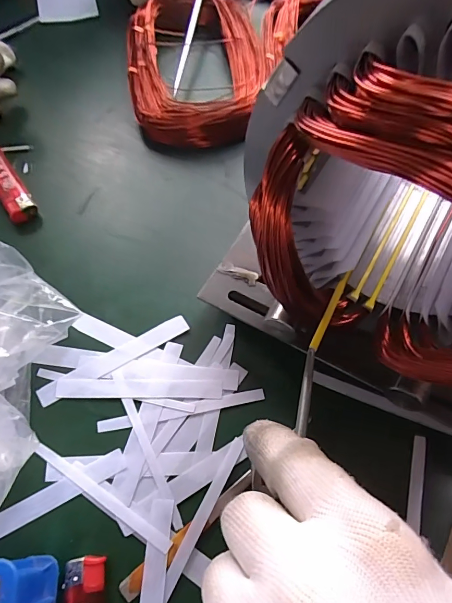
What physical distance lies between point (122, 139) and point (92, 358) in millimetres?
207

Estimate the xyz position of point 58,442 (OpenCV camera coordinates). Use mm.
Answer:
(-106, 91, 229)

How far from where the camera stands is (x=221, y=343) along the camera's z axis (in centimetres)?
26.4

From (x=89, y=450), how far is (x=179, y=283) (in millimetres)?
133

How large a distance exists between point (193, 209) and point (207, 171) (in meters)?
0.039

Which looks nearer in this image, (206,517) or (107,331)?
(206,517)

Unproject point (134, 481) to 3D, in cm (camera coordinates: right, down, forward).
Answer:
(-5.7, 11.1, 21.6)

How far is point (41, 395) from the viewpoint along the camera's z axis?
0.244 m

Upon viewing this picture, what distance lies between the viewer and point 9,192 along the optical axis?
0.321m

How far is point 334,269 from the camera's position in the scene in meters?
0.191

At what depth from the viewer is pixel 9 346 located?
0.241 meters

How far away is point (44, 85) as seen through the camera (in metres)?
0.411

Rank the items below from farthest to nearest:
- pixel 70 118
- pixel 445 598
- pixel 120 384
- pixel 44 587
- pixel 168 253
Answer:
pixel 70 118, pixel 168 253, pixel 120 384, pixel 44 587, pixel 445 598

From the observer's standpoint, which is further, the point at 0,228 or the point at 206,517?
the point at 0,228

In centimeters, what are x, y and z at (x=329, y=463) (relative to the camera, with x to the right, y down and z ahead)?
(3.3, 5.2, 11.4)

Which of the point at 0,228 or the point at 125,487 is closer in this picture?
the point at 125,487

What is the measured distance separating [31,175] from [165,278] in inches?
6.06

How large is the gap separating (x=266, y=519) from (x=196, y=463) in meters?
0.127

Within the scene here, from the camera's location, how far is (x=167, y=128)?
356mm

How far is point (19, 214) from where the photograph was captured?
1.029 feet

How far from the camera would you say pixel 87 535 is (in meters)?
0.200

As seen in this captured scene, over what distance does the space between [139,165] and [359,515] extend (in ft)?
1.090

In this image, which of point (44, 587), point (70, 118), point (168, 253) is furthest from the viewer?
point (70, 118)
